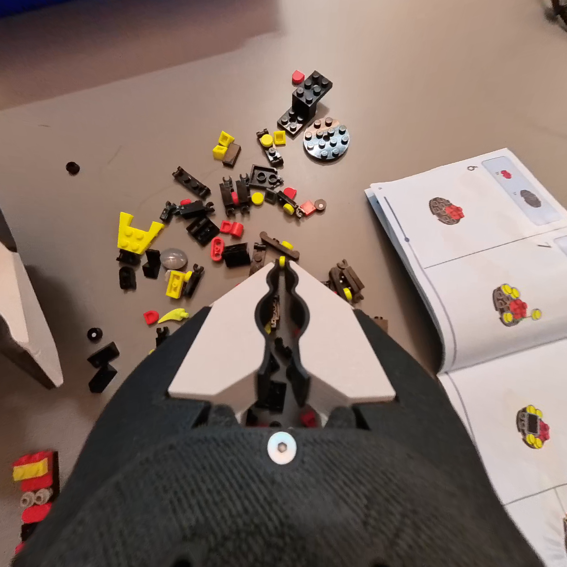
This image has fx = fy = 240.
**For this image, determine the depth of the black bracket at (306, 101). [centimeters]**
15.9

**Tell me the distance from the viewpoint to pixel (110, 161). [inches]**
6.8

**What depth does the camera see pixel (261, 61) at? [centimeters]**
18.1

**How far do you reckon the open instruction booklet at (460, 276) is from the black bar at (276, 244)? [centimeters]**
10.6

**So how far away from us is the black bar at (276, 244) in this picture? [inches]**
6.0

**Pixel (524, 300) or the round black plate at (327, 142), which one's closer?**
pixel (524, 300)

